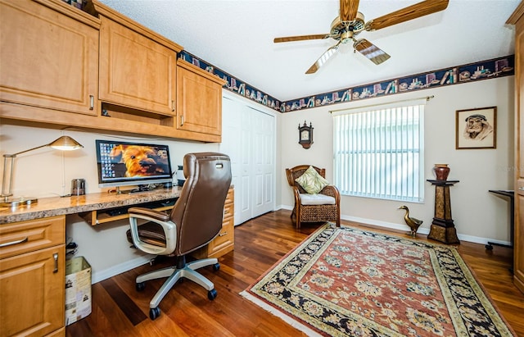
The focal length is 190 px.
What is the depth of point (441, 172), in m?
2.668
